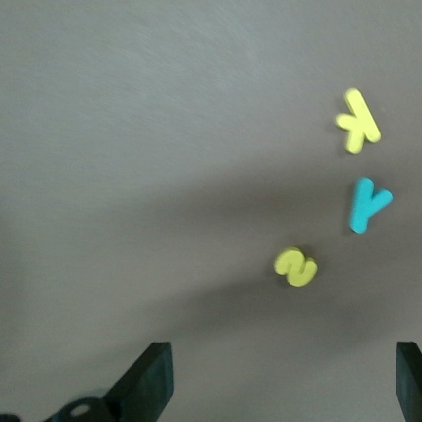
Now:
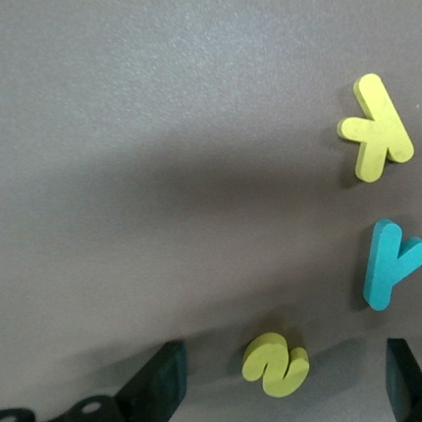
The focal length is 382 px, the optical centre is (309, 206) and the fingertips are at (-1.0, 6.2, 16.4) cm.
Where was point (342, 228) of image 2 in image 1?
[337, 181]
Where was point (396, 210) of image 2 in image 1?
[371, 171]
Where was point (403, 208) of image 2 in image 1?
[375, 170]
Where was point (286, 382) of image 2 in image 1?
[302, 276]
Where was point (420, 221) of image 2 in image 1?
[385, 179]
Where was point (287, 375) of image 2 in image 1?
[303, 272]
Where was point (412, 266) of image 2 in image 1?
[380, 205]
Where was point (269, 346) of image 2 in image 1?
[292, 252]
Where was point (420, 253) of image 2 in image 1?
[385, 198]
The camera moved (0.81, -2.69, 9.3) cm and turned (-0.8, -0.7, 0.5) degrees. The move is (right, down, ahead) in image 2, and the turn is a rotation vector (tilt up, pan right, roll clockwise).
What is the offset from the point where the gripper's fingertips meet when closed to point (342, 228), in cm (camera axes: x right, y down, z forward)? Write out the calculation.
In image 1: (337, 181)
Lens distortion: small
Corrected for the turn = (337, 181) rotated by (0.8, 0.7, -0.5) degrees = (341, 175)
Parallax in y = 175 - 228 = -53 px
Pixels from centre = 175 - 206 = -31 px
Depth = (focal length * move down - pixels from centre * move ahead) / parallax = (382 * (-2.69) - (-31) * 9.3) / (-53) = (-1027.58 - (-288.3)) / (-53) = -739.28 / (-53) = 13.9 cm
Right of the camera = (x - centre x) * depth / focal length = (342 - 309) * 13.9 / 382 = 1.2 cm
Down from the camera = (y - centre y) * depth / focal length = (228 - 206) * 13.9 / 382 = 0.8 cm
From the fingertips = (right, down, depth) - fingertips = (1.2, 0.8, 13.9) - (-1.0, 6.2, 16.4) = (2.2, -5.4, -2.5) cm
Between the fingers? no
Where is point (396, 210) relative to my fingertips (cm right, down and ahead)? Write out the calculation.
In image 1: (371, 171)
Lens distortion: small
Corrected for the turn = (371, 171) rotated by (0.8, 0.7, -0.5) degrees = (376, 165)
Parallax in y = 165 - 210 = -45 px
Pixels from centre = 165 - 206 = -41 px
Depth = (focal length * move down - pixels from centre * move ahead) / parallax = (382 * (-2.69) - (-41) * 9.3) / (-45) = (-1027.58 - (-381.3)) / (-45) = -646.28 / (-45) = 14.4 cm
Right of the camera = (x - centre x) * depth / focal length = (396 - 309) * 14.4 / 382 = 3.3 cm
Down from the camera = (y - centre y) * depth / focal length = (210 - 206) * 14.4 / 382 = 0.2 cm
From the fingertips = (right, down, depth) - fingertips = (3.3, 0.2, 14.4) - (-1.0, 6.2, 16.4) = (4.3, -6.0, -2.0) cm
Between the fingers? no
